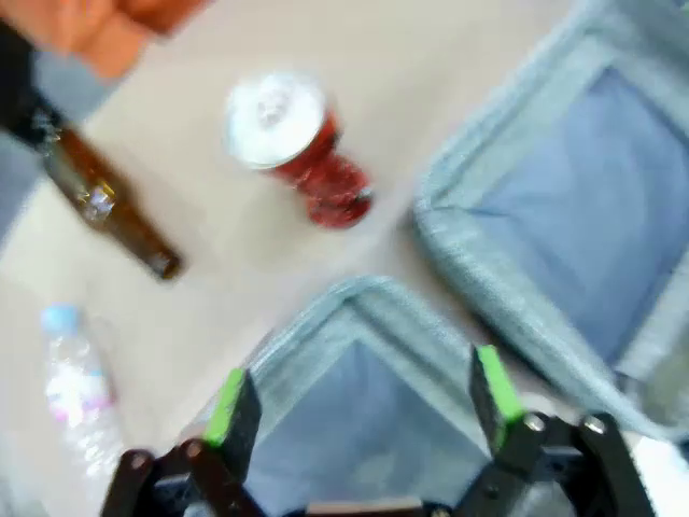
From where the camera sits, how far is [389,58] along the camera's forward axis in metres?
0.300

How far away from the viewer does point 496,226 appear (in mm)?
263

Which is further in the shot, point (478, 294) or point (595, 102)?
point (595, 102)

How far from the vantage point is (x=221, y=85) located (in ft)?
1.035

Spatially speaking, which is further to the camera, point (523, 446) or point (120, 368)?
point (120, 368)

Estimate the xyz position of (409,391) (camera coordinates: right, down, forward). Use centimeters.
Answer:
(4.5, 8.8, 26.0)

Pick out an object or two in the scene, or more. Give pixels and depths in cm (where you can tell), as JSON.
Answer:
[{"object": "small clear bottle", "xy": [75, 388]}, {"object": "brown bottle", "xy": [108, 210], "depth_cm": 26.5}]

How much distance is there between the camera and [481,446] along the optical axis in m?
0.248

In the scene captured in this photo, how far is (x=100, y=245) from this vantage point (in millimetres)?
308

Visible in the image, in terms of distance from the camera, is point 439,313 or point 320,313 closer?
point 320,313

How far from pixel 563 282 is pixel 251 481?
0.912 feet

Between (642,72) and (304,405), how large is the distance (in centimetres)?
40.6

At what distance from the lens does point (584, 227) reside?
0.258 metres

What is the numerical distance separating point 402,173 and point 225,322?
0.175 metres

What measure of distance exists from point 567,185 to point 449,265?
5.58 inches

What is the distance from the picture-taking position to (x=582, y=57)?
25.9cm

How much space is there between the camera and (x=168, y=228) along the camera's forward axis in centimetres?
30.2

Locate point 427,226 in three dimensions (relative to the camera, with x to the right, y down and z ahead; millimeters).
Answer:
(41, -19, 191)
